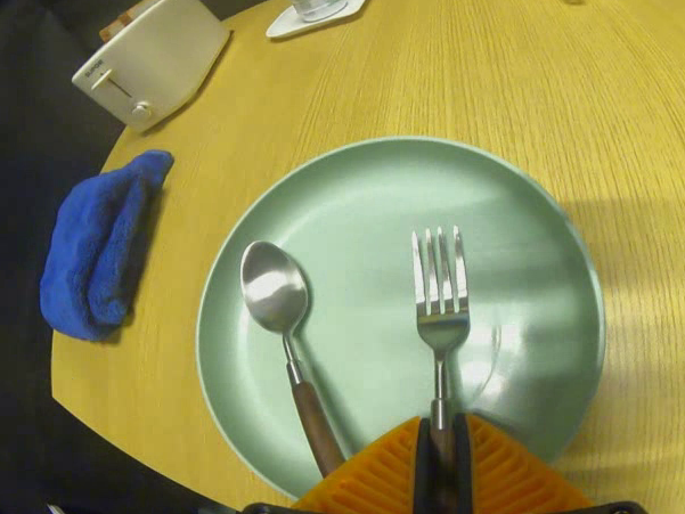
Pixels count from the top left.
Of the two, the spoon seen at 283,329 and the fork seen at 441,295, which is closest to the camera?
the fork
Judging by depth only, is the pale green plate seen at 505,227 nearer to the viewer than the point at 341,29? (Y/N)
Y
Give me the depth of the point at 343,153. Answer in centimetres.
19.7 cm
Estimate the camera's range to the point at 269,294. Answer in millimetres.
195 mm
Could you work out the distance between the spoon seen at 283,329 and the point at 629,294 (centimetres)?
17.2 cm
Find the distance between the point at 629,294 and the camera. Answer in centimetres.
12.7 cm
